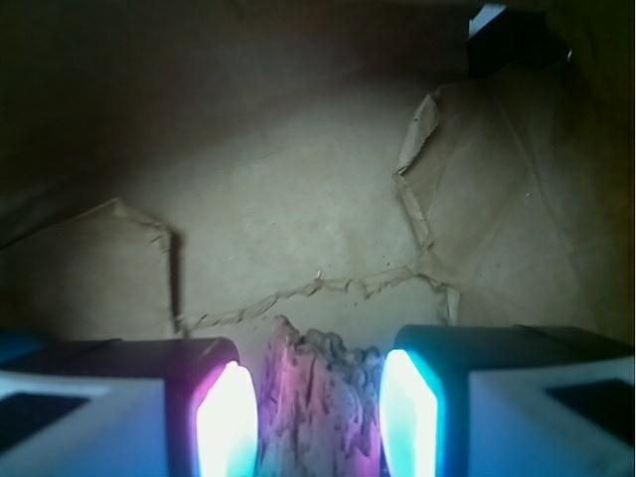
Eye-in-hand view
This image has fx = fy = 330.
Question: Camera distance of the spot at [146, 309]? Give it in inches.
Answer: 5.4 in

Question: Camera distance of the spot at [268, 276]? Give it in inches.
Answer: 5.3 in

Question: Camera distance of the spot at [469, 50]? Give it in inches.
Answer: 4.8 in

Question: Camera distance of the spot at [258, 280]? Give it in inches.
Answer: 5.3 in

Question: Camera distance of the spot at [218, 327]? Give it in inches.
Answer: 5.3 in

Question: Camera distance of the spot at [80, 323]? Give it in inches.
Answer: 5.6 in

